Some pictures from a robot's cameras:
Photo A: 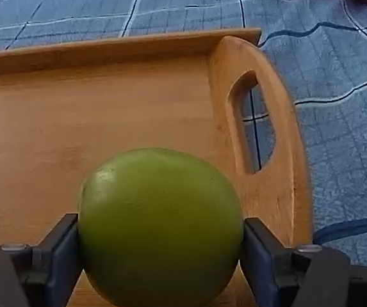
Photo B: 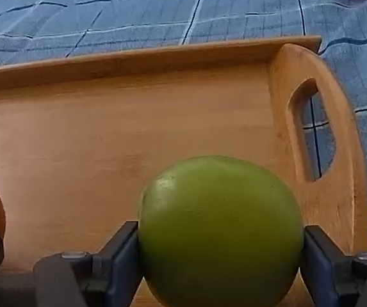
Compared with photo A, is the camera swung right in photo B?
No
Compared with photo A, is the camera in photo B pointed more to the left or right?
Left
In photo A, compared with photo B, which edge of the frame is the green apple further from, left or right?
Right
